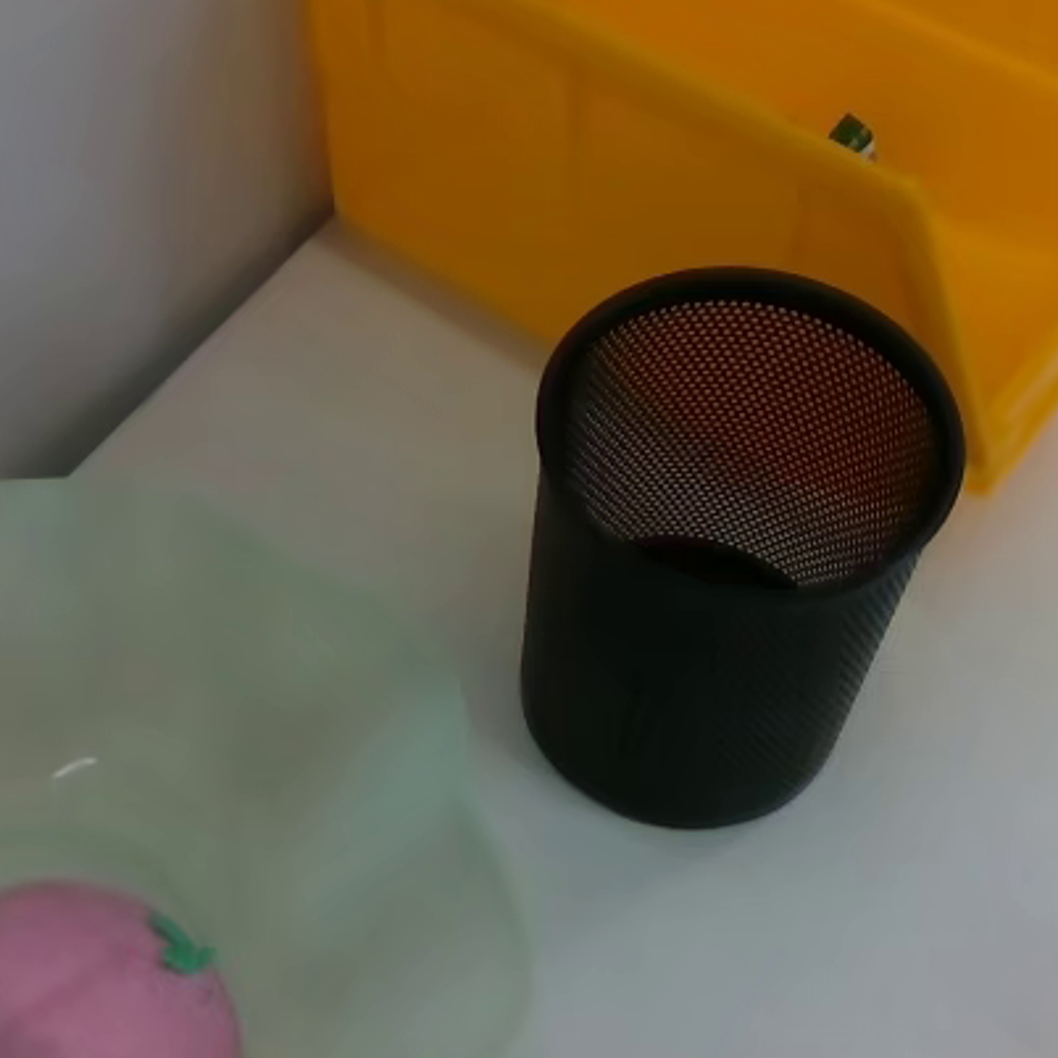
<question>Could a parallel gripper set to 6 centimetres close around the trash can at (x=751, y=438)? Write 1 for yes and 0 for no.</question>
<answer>0</answer>
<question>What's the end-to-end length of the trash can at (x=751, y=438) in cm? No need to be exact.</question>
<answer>approx. 13 centimetres</answer>
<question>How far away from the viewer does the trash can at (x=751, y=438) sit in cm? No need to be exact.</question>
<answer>approx. 37 centimetres</answer>
